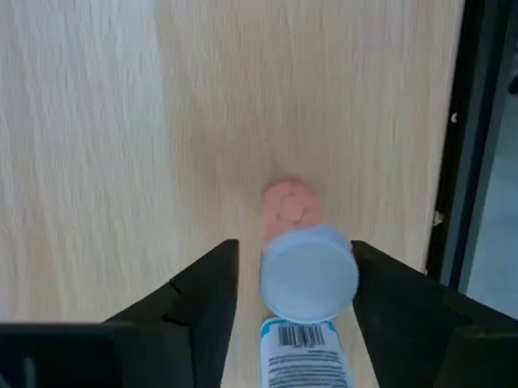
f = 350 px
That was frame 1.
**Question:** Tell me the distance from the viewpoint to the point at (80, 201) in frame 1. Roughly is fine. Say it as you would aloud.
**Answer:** fifteen centimetres

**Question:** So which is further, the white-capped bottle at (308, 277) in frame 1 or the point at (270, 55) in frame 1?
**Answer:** the point at (270, 55) in frame 1

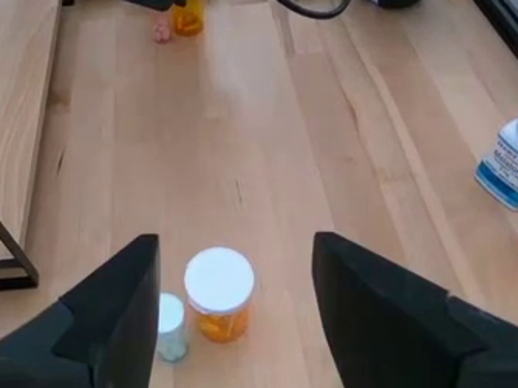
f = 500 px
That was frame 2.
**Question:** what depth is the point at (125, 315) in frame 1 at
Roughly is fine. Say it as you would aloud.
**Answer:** six centimetres

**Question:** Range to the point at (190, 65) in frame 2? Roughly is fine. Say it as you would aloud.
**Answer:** fifty-five centimetres

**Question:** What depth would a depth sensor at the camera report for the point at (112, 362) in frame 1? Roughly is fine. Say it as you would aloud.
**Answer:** four centimetres

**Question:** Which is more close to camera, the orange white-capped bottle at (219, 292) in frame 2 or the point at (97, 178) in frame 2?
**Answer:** the orange white-capped bottle at (219, 292) in frame 2

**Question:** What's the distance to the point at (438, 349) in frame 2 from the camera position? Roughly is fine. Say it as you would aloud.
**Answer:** seven centimetres

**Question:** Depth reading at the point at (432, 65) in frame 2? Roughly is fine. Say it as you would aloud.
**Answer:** fifty-six centimetres

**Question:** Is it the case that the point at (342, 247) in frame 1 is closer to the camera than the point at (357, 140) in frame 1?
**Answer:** yes

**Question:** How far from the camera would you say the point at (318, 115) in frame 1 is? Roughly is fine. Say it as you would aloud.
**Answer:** fourteen centimetres

